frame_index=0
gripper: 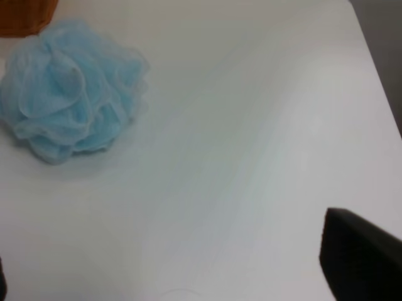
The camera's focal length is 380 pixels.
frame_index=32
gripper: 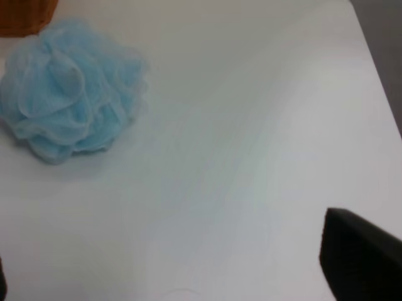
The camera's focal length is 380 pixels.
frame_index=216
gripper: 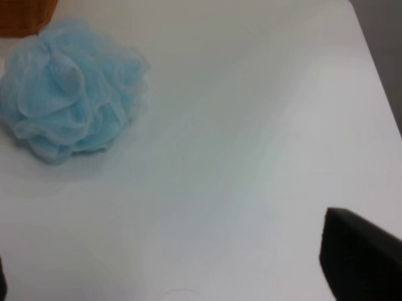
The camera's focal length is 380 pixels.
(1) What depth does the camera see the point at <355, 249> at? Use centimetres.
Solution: 9.9 cm
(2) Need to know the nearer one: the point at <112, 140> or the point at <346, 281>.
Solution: The point at <346, 281>
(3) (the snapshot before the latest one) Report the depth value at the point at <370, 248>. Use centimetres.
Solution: 9.3 cm
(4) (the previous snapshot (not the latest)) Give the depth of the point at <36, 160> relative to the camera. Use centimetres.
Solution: 32.5 cm
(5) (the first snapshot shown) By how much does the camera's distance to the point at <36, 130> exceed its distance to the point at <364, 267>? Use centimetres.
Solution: 20.3 cm
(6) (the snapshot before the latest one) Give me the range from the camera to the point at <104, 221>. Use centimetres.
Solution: 30.9 cm
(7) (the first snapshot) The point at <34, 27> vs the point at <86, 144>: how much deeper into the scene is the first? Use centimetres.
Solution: 7.0 cm
